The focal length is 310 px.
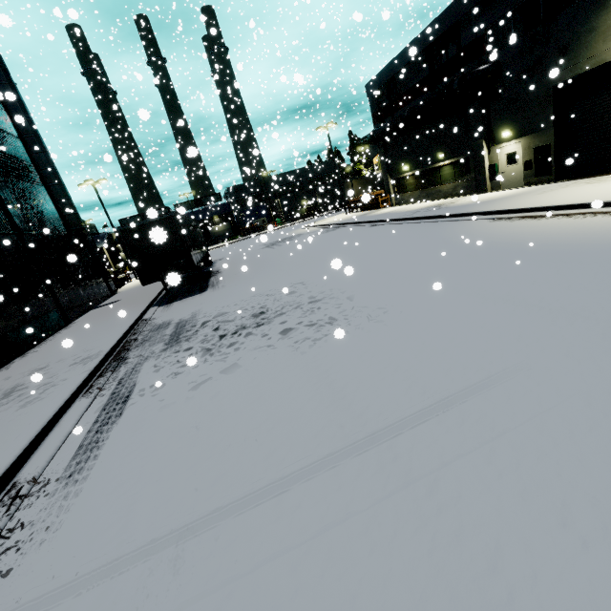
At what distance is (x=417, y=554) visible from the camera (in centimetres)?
228

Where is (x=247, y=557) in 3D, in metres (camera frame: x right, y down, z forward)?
(-0.49, 2.14, 2.60)

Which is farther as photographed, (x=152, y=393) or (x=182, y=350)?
(x=182, y=350)

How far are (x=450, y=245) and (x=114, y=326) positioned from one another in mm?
13119

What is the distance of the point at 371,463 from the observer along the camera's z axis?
10.3 feet

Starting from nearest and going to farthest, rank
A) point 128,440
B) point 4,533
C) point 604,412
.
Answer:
point 604,412
point 4,533
point 128,440

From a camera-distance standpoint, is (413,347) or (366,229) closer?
(413,347)

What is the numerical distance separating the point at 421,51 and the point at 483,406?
86.2 feet

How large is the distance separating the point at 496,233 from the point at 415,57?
19.3 metres

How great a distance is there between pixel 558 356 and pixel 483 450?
1.90 meters

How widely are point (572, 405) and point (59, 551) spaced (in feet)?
18.1

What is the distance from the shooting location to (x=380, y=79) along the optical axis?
2570 cm

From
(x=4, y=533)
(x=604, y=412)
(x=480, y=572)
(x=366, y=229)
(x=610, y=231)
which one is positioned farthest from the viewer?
(x=366, y=229)

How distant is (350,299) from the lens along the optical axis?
8180 millimetres

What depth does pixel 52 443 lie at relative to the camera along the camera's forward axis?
5184 mm

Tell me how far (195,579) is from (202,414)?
2.48m

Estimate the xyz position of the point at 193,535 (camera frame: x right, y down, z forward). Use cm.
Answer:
(-108, 220, 293)

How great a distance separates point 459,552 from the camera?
87.1 inches

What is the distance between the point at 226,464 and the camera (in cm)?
369

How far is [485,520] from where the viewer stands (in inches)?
92.8

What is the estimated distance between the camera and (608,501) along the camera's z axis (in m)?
2.25

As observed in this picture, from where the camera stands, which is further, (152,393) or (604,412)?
(152,393)

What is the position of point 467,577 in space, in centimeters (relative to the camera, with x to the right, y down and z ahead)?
(110, 184, 207)
